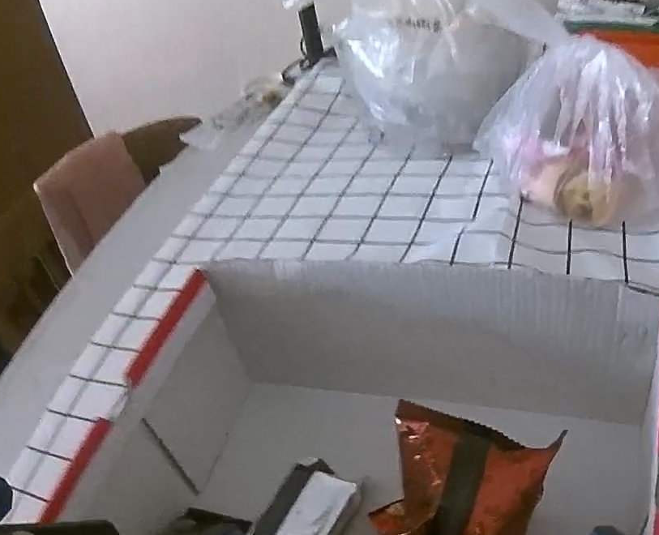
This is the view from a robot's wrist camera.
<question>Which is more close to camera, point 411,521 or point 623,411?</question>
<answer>point 411,521</answer>
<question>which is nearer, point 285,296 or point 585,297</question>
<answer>point 585,297</answer>
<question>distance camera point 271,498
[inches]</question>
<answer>13.7 inches</answer>
